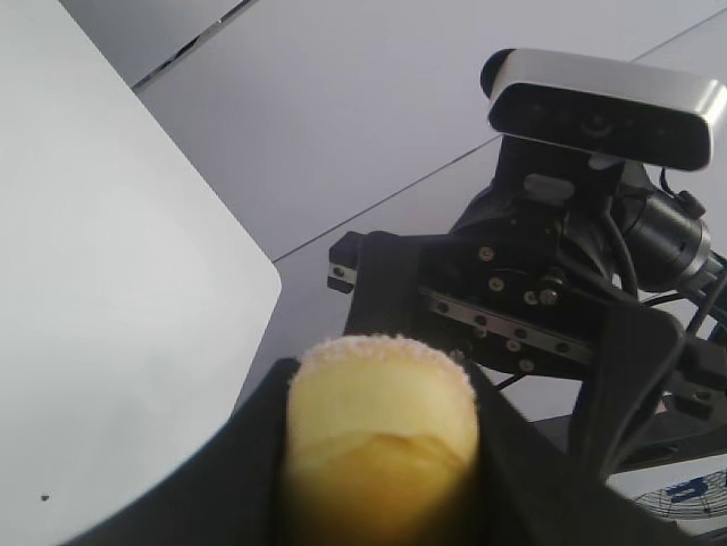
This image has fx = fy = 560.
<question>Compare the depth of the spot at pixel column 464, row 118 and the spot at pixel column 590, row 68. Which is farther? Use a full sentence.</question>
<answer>Of the spot at pixel column 464, row 118 and the spot at pixel column 590, row 68, the one sitting further away is the spot at pixel column 464, row 118.</answer>
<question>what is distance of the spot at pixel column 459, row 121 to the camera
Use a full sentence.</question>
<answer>In this image, the depth of the spot at pixel column 459, row 121 is roughly 81.8 cm.</answer>
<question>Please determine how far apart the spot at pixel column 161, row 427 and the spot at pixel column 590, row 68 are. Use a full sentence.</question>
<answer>The distance from the spot at pixel column 161, row 427 to the spot at pixel column 590, row 68 is 42.1 cm.</answer>
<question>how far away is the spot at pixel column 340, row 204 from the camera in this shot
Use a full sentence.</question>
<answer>From the viewpoint of this photo, the spot at pixel column 340, row 204 is 90.1 cm away.</answer>
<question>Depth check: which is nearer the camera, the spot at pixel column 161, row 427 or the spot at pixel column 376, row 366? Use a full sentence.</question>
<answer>Of the spot at pixel column 161, row 427 and the spot at pixel column 376, row 366, the camera is closer to the spot at pixel column 376, row 366.</answer>
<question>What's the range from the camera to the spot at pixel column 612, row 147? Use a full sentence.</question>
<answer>The depth of the spot at pixel column 612, row 147 is 18.1 cm.</answer>
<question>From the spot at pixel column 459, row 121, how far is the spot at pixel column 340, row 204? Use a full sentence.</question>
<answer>The 3D distance between the spot at pixel column 459, row 121 and the spot at pixel column 340, row 204 comes to 22.7 cm.</answer>
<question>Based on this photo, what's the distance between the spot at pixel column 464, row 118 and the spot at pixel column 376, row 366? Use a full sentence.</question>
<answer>A straight line from the spot at pixel column 464, row 118 to the spot at pixel column 376, row 366 would be 77.4 cm long.</answer>
